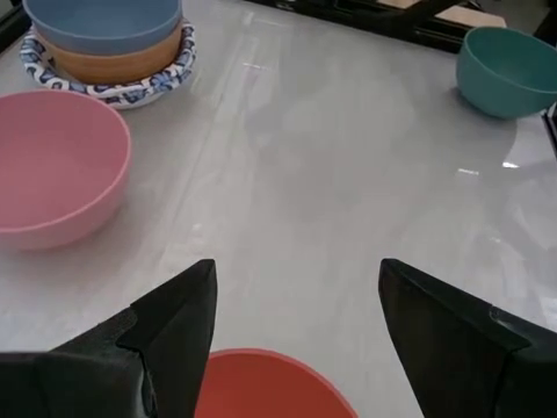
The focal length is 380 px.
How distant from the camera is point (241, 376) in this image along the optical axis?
24.1 centimetres

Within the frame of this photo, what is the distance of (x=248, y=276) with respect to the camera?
0.337 m

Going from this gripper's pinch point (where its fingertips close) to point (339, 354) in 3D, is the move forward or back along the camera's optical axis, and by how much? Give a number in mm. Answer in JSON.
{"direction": "forward", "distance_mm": 201}

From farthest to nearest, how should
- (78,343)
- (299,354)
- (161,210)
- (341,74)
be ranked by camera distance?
(341,74) → (161,210) → (299,354) → (78,343)

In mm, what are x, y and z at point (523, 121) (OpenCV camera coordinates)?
(360, -129, 563)

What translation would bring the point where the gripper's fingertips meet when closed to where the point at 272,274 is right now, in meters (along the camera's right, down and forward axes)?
(-0.012, 0.040, 0.234)

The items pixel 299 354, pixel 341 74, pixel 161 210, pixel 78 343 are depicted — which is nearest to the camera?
pixel 78 343

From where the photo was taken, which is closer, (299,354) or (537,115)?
(299,354)

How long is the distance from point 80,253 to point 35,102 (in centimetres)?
14.0

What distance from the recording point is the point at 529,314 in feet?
1.209

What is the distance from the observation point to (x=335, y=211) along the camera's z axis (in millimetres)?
400

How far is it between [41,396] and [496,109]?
23.51 inches

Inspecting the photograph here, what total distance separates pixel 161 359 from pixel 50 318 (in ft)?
0.907

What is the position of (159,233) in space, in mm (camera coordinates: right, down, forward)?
(-111, 23, 346)

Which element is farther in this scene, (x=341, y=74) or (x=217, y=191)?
(x=341, y=74)

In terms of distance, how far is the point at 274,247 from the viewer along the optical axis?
0.361m

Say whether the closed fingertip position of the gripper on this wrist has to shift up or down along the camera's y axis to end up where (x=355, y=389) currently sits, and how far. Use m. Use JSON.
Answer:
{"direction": "down", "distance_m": 0.122}

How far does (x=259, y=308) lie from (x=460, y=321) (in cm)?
26.5

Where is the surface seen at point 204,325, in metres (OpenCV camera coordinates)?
(-0.018, 0.028, 0.090)

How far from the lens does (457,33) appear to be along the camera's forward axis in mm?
647

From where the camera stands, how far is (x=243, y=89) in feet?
1.618

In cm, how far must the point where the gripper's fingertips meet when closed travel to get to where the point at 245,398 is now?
17.5

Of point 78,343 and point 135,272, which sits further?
point 135,272

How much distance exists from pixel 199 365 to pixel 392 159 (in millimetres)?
421

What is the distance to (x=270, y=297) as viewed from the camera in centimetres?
33.0

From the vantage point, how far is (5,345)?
0.266 meters

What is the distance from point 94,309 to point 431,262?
316 millimetres
